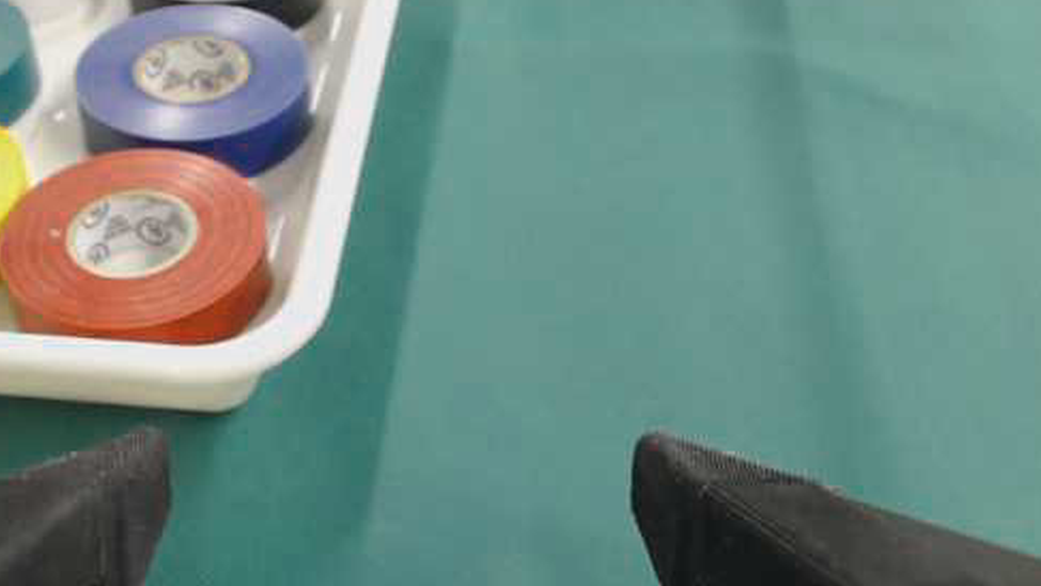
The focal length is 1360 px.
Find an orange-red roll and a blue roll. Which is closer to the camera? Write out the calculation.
Orange-red roll: pixel (140, 244), depth ≈ 38.2 cm
Blue roll: pixel (206, 80), depth ≈ 43.2 cm
Depths: 38.2 < 43.2
Closer: orange-red roll
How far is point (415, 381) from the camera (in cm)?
36.4
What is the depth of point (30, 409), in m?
0.361
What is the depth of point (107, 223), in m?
0.386
